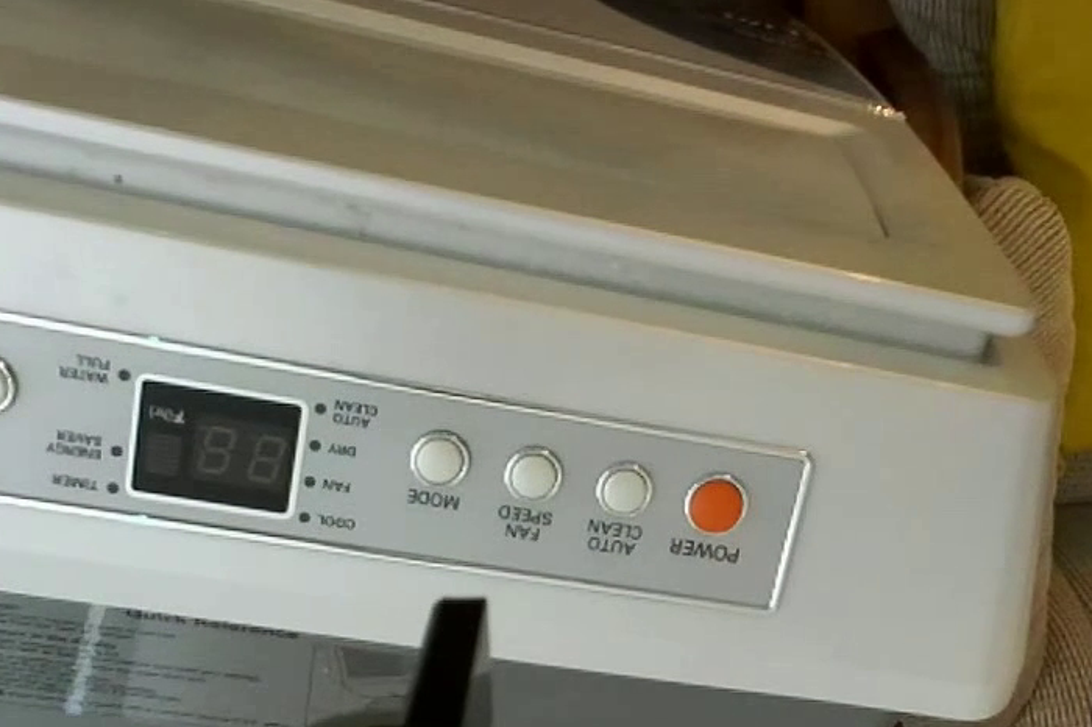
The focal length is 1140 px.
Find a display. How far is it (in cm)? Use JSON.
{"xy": [216, 436], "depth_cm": 29.8}
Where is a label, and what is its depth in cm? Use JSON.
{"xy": [70, 657], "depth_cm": 34.9}
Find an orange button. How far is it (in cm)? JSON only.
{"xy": [715, 506], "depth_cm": 32.2}
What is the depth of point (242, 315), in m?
0.291
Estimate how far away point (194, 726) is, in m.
0.374
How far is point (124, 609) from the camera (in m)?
0.308
